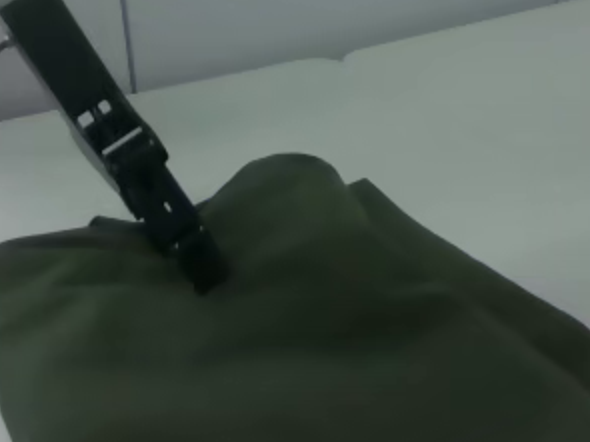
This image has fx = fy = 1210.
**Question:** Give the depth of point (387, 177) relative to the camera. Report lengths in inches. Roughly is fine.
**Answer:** 28 in

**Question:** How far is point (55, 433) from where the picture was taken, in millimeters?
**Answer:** 485 mm

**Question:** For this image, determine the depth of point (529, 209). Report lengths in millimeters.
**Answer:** 653 mm

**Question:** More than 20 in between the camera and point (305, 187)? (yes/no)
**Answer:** Yes

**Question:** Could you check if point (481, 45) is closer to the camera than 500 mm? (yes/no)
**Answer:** No

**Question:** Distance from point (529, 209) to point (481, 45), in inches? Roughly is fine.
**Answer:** 12 in

